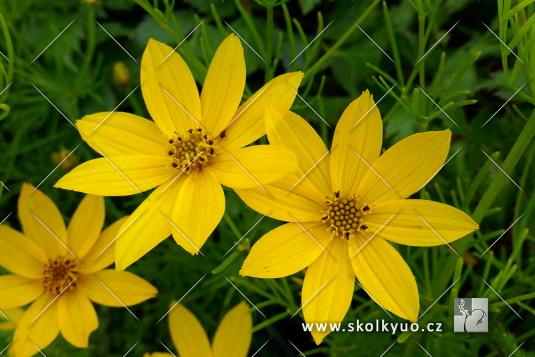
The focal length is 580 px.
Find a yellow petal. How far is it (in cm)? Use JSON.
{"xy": [118, 175], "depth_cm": 11.5}
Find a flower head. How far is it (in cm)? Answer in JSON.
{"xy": [350, 213], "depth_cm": 11.5}
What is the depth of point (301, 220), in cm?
11.3
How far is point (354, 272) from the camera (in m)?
0.112
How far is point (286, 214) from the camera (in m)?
0.111
